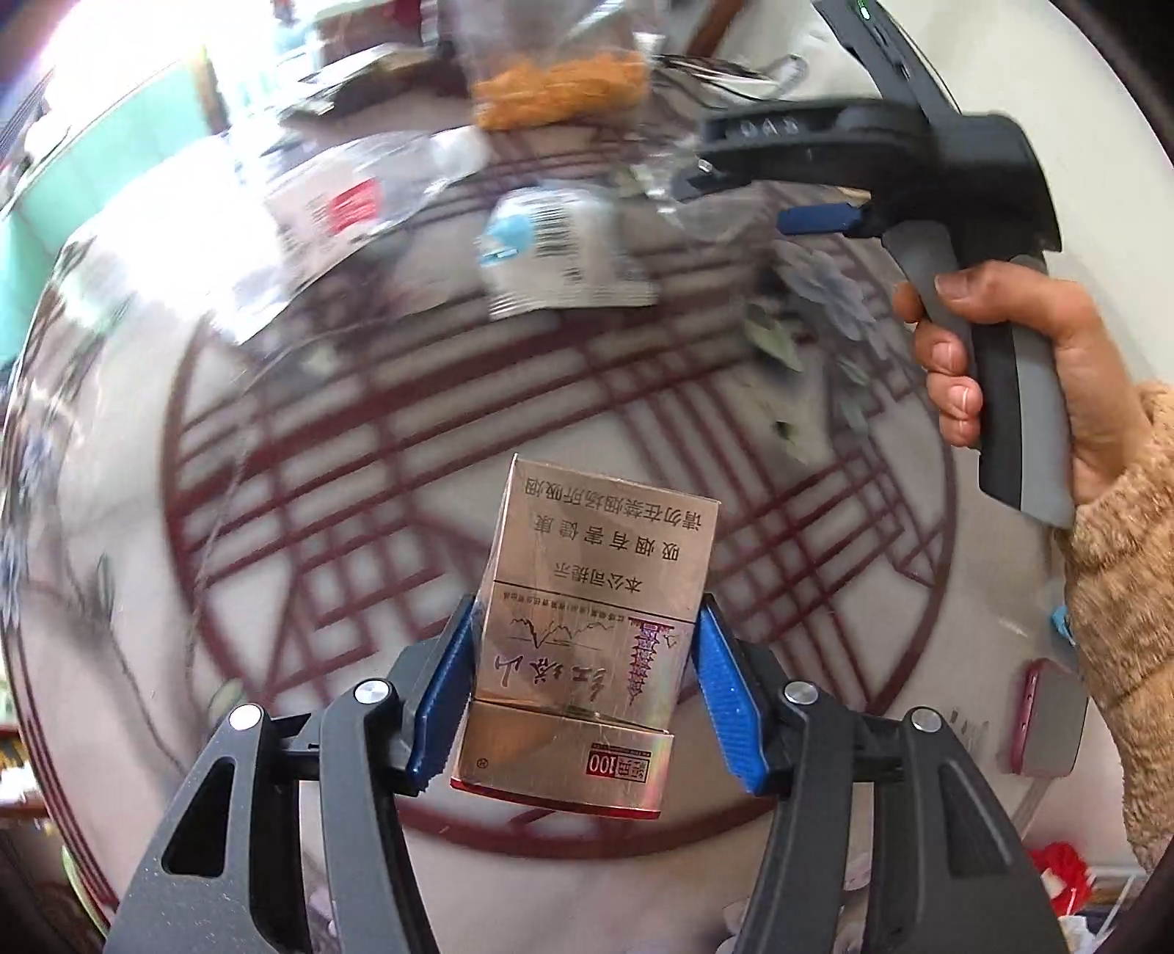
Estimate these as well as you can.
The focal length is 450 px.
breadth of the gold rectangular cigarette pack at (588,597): 5.2cm.
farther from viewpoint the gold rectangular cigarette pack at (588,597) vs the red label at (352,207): The red label.
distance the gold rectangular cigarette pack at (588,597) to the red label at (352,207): 18.8cm.
